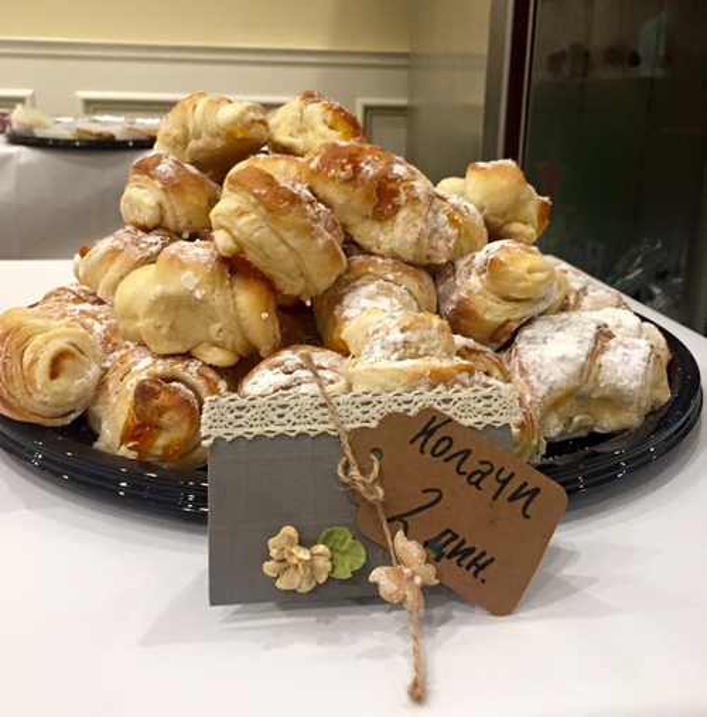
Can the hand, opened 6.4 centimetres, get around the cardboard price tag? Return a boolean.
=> true
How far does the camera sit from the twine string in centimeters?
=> 42.8 centimetres
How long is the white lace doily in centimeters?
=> 10.6 centimetres
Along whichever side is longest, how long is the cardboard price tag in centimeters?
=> 7.7 centimetres
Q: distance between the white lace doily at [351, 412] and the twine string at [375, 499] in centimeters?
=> 3.1 centimetres
